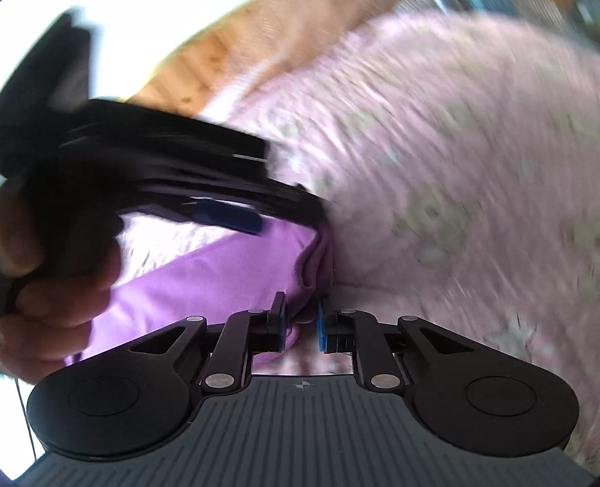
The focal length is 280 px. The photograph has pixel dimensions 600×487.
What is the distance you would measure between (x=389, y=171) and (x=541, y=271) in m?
0.153

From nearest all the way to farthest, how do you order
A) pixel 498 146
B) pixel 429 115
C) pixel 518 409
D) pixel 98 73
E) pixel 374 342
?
pixel 518 409 → pixel 374 342 → pixel 498 146 → pixel 429 115 → pixel 98 73

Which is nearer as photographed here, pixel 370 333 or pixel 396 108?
pixel 370 333

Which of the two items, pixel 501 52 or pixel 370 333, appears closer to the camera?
pixel 370 333

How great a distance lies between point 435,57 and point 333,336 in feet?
1.478

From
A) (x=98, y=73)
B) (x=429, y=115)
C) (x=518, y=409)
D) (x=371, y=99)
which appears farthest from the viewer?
(x=98, y=73)

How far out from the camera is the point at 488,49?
0.271m

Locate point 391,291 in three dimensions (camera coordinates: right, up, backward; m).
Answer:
(0.056, -0.030, -0.166)

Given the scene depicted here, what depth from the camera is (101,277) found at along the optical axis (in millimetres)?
107

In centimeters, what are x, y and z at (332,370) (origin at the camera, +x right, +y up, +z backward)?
(1.6, -6.5, -13.3)

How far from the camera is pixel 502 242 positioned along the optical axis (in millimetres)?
141

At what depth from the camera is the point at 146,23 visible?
0.412 metres

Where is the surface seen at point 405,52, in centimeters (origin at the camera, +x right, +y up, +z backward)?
(19.0, 34.6, -39.6)

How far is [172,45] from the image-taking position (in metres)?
0.468

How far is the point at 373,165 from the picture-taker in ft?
0.812

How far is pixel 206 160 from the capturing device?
83mm

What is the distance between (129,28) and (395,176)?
2.181ft

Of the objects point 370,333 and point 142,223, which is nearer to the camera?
point 370,333

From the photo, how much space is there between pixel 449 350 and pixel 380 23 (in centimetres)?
68.9

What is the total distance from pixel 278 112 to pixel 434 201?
378 mm

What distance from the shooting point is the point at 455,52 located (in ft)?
1.024

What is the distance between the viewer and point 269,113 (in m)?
0.492

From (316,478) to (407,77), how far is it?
1.397 feet
